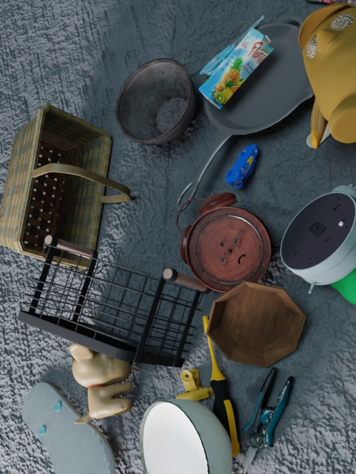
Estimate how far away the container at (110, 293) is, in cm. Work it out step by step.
Edge pixels: (35, 284), (191, 327)
True size parallel to the image plane ≈ 23.6 cm
Size in pixels = √((191 − 35)² + (327 − 284)²) = 162 px
Focal length ≈ 600 px
Distance = focal length × true size / size in pixels = 600 × 23.6 / 162 = 87.4 cm
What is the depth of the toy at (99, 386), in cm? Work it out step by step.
Edge pixels: (77, 343), (77, 424)
True size parallel to the image plane ≈ 12.0 cm
Size in pixels = 424 − 343 = 81 px
Distance = focal length × true size / size in pixels = 600 × 12.0 / 81 = 88.9 cm
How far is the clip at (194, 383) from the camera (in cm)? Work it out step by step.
Edge pixels: (176, 396), (211, 396)
True size parallel to the image plane ≈ 4.9 cm
Size in pixels = 211 − 176 = 35 px
Distance = focal length × true size / size in pixels = 600 × 4.9 / 35 = 84.0 cm
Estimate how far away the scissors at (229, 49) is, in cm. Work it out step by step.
Edge pixels: (203, 74), (262, 15)
True size parallel to the image plane ≈ 13.3 cm
Size in pixels = √((262 − 203)² + (74 − 15)²) = 83 px
Distance = focal length × true size / size in pixels = 600 × 13.3 / 83 = 96.1 cm
